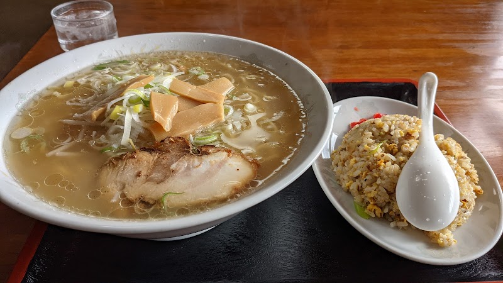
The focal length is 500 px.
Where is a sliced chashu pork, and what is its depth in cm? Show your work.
Position in the image: (178, 173)
Opposite edges: (97, 175), (256, 172)
Size in pixels = sqrt((256 - 97)**2 + (175 - 172)**2) = 159 px
Actual size ~ 10.3 cm
Distance from the camera = focal length * actual size / size in pixels = 500 * 10.3 / 159 = 32.4 cm
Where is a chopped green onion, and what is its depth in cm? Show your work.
Position in the image: (109, 65)
Opposite edges: (91, 69), (128, 61)
Size in pixels = sqrt((128 - 91)**2 + (69 - 61)**2) = 38 px
Actual size ~ 3.4 cm
Distance from the camera = focal length * actual size / size in pixels = 500 * 3.4 / 38 = 44.7 cm
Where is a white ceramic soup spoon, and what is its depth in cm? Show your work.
Position in the image: (427, 172)
Opposite edges: (426, 73), (429, 229)
Size in pixels = sqrt((429 - 426)**2 + (229 - 73)**2) = 156 px
Actual size ~ 11.4 cm
Distance from the camera = focal length * actual size / size in pixels = 500 * 11.4 / 156 = 36.5 cm
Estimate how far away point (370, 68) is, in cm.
56.9
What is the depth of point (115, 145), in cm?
34.7
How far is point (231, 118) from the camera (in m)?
0.379
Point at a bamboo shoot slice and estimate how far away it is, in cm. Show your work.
Position in the image: (190, 121)
Opposite edges: (153, 134), (223, 109)
Size in pixels = sqrt((223 - 153)**2 + (134 - 109)**2) = 74 px
Actual size ~ 5.4 cm
Distance from the camera = focal length * actual size / size in pixels = 500 * 5.4 / 74 = 36.5 cm
